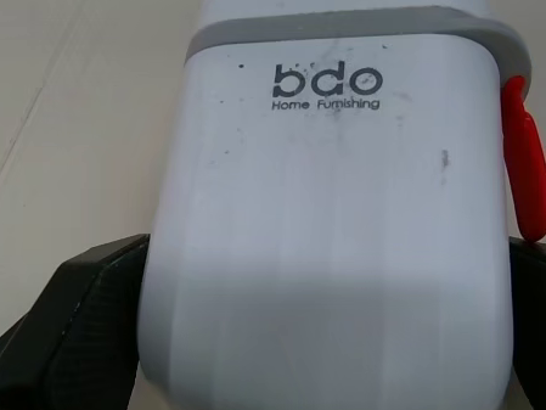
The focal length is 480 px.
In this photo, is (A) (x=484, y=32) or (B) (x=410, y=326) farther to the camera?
(A) (x=484, y=32)

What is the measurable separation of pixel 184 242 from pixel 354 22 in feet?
0.162

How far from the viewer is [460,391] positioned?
0.206 feet

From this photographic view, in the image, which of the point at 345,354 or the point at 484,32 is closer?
the point at 345,354

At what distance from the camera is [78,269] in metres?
0.077

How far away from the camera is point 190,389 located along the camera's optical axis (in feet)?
0.230

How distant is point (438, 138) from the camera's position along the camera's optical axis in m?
0.076

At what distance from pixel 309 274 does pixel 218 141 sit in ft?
0.098

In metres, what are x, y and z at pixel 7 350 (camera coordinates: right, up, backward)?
(-0.034, -0.019, -0.060)

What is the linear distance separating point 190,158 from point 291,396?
4.3 centimetres

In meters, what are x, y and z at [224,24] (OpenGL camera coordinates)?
(-0.010, 0.036, -0.096)

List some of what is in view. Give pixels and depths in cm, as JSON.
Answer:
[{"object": "red latch", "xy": [529, 169], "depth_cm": 9.0}]

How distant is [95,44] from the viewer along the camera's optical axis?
0.162 m

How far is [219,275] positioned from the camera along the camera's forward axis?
71 millimetres

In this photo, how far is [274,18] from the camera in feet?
0.303

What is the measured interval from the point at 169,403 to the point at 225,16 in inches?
2.88

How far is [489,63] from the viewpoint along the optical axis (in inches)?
3.44
